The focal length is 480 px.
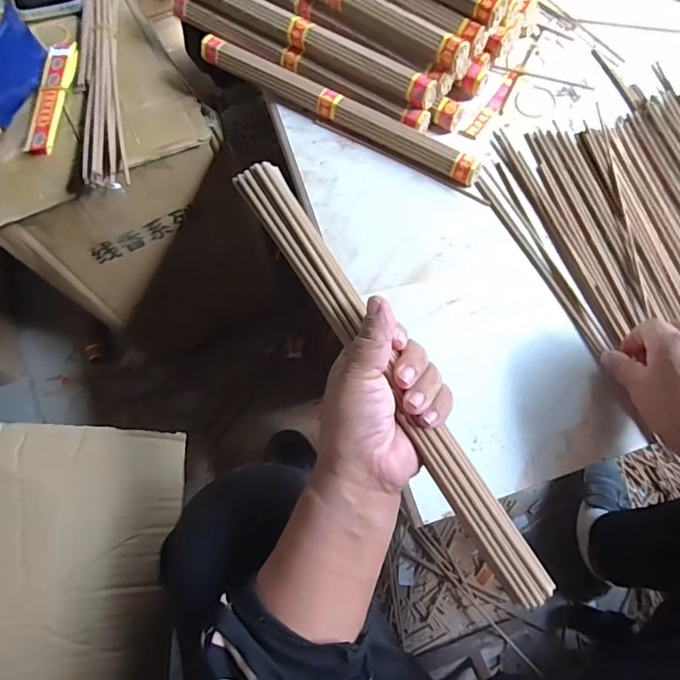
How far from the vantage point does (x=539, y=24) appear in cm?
55.6

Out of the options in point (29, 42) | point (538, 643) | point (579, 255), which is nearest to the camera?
point (579, 255)

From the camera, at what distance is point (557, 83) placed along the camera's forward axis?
52.5 cm

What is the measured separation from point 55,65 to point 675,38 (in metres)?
0.700

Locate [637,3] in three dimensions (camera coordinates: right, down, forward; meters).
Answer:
(0.353, -0.395, 0.570)

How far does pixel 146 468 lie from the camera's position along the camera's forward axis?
0.454 m

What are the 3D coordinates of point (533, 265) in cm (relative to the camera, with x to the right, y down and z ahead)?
(18.1, -6.8, 43.9)

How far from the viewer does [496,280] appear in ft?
1.428

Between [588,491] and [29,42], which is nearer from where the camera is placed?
[29,42]

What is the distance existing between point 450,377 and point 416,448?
0.129 m

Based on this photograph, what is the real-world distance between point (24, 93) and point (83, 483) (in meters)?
0.430

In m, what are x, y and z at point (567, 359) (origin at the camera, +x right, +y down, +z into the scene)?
(0.197, 0.018, 0.401)

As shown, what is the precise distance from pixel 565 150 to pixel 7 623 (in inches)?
24.87

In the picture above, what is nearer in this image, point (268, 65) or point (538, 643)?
point (268, 65)

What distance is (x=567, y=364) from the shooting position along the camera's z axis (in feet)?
1.310

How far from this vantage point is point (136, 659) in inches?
15.76

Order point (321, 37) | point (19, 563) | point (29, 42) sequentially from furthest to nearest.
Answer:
point (29, 42) → point (321, 37) → point (19, 563)

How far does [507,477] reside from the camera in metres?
0.365

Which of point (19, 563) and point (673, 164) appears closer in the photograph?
point (19, 563)

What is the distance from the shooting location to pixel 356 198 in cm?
47.8

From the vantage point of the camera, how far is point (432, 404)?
28.4 cm

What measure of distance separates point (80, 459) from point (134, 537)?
0.269 ft

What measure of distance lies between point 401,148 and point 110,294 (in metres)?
0.445
